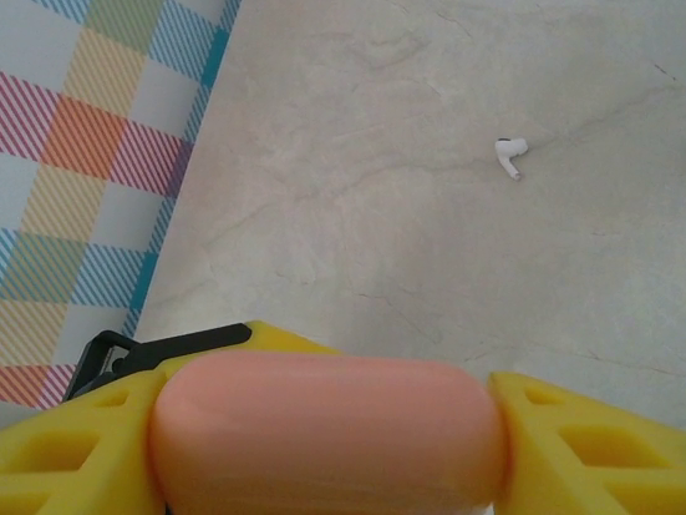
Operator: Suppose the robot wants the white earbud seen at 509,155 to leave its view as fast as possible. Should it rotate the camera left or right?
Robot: left
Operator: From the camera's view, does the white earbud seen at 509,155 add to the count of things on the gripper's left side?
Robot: no
